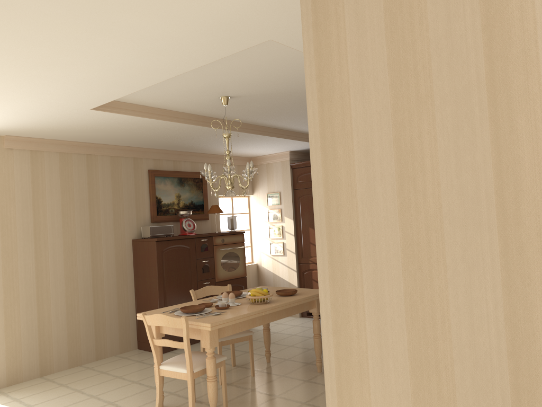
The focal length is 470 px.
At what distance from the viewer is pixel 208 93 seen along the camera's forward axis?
4.05 meters

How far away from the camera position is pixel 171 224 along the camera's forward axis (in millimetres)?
6009

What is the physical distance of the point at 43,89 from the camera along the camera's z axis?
10.9ft

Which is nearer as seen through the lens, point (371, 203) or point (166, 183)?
point (371, 203)

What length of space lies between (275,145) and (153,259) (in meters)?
2.25

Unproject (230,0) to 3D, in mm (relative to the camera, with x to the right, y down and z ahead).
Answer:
(-187, -935, 2162)

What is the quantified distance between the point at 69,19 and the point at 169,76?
0.99 meters

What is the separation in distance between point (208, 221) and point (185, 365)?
3.43 meters

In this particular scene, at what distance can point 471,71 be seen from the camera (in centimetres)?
148

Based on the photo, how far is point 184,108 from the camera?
453 cm

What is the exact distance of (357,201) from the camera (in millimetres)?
1747

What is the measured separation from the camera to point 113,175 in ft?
18.6

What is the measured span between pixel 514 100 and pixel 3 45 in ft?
8.18

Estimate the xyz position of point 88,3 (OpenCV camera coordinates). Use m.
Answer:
(-0.82, -0.90, 2.11)

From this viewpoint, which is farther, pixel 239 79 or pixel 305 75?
pixel 239 79

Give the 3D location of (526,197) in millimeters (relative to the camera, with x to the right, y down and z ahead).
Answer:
(752, -16, 1383)

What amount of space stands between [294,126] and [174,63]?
115 inches

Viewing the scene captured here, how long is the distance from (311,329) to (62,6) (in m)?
5.04

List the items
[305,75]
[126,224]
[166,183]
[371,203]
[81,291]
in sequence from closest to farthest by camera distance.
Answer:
[371,203], [305,75], [81,291], [126,224], [166,183]

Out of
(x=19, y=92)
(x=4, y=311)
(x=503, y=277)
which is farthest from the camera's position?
(x=4, y=311)

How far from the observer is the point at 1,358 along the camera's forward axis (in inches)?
181

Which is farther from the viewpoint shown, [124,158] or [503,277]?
[124,158]

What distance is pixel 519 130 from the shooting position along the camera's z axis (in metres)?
1.39
